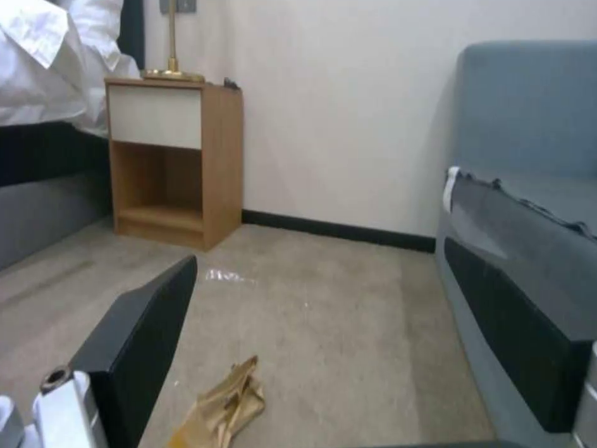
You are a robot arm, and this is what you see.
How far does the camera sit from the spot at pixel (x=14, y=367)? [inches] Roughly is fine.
23
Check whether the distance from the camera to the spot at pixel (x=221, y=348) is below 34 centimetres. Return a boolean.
false
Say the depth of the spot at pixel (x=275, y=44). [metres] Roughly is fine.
1.26
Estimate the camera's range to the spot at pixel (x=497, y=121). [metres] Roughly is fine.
0.97
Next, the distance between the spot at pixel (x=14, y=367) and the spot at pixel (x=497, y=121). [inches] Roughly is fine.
51
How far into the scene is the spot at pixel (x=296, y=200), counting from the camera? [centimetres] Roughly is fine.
136
